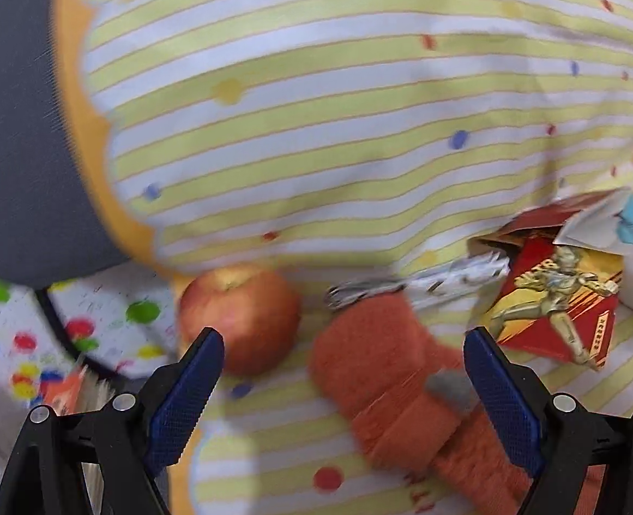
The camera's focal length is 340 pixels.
**Question:** Give a pixel on an apple, and its distance along the optical axis in centimeters. Write 'unknown' for anything that's not in the picture.
**Answer:** x=241, y=313, 19 cm

**Question:** What's the camera depth reading for point x=372, y=204 (centimeters)? A rough figure will do. Number only.
**Answer:** 20

**Question:** Order point x=426, y=192 and the red packet by distance to the camera: which is closest? Write 'unknown' for anything that's not in the picture.
**Answer:** red packet

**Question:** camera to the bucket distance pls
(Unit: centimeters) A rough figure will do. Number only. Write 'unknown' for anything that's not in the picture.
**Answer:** unknown

